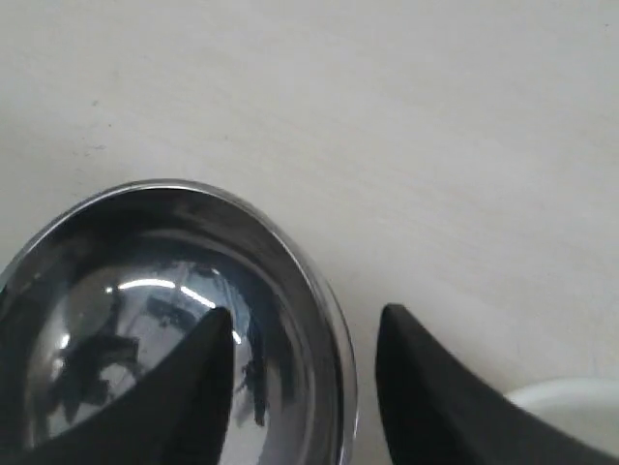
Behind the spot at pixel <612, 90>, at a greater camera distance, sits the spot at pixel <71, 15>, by 40mm.
